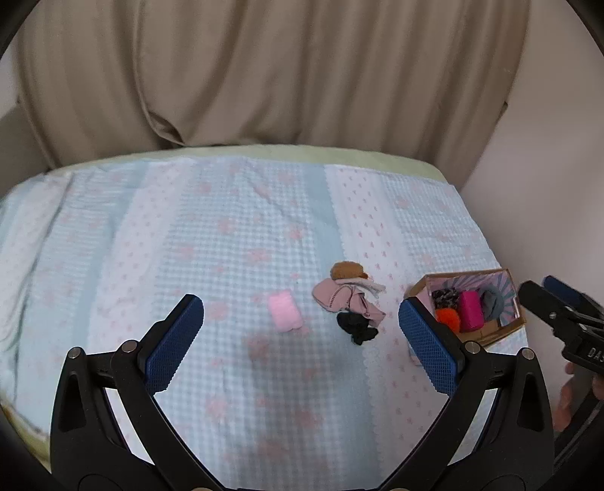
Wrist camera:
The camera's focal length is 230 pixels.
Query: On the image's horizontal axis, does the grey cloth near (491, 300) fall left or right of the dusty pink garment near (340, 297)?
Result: Right.
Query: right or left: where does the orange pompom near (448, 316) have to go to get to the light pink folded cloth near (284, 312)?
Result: Left.
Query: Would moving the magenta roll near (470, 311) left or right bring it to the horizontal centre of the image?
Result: Left.
